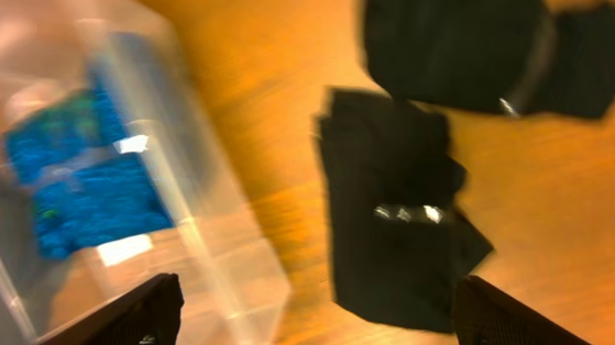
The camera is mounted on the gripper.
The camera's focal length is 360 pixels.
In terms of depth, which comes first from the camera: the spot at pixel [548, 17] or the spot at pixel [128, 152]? spot at pixel [548, 17]
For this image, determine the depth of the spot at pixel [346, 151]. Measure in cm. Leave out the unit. 33.6
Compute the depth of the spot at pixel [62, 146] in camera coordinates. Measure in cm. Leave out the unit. 39.9
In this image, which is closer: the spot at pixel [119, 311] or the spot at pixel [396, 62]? spot at pixel [119, 311]
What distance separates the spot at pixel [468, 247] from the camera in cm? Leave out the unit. 33.8
